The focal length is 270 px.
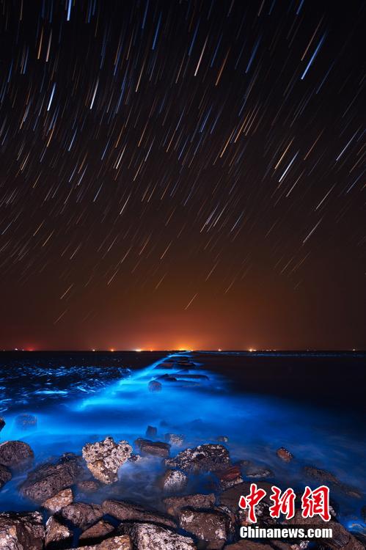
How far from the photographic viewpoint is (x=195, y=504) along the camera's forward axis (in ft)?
13.4

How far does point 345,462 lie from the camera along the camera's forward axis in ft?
22.5

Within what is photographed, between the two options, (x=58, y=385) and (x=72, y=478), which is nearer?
(x=72, y=478)

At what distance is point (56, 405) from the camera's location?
12.7m

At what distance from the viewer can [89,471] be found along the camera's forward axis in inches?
207

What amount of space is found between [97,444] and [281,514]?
3.69 meters

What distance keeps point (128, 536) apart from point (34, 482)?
2820mm

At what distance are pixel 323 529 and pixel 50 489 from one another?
4.15 meters

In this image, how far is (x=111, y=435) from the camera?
852cm

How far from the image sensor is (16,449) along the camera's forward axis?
18.8ft

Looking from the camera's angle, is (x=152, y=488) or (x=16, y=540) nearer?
(x=16, y=540)

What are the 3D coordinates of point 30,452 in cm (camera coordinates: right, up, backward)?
(-337, -393, -594)

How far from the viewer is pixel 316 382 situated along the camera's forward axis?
22.9 m

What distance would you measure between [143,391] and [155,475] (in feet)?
42.9

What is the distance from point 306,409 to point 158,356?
5982 centimetres

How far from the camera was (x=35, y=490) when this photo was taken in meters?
4.40

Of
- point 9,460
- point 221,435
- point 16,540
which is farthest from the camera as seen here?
point 221,435

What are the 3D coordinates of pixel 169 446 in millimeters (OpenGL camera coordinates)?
(-338, -4153, -6527)

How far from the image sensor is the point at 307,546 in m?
3.46

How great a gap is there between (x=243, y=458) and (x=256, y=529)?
306 cm

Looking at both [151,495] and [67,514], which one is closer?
[67,514]

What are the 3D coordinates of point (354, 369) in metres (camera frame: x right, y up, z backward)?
(22.50, -12.45, -35.28)

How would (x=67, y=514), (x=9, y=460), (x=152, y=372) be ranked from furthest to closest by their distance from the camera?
(x=152, y=372), (x=9, y=460), (x=67, y=514)
